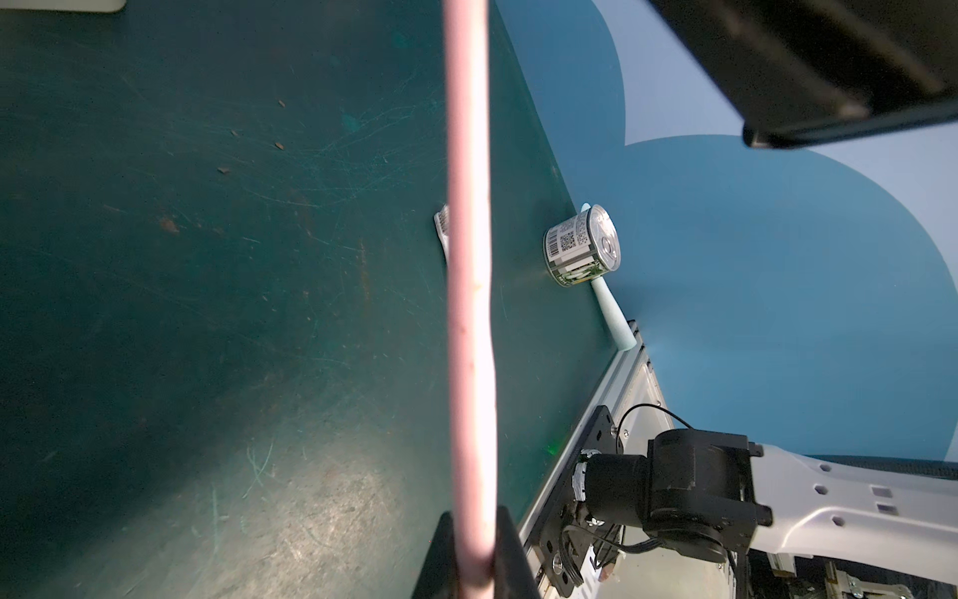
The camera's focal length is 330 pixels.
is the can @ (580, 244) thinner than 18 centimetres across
Yes.
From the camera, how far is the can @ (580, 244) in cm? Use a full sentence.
The can @ (580, 244) is at a depth of 37.1 centimetres.
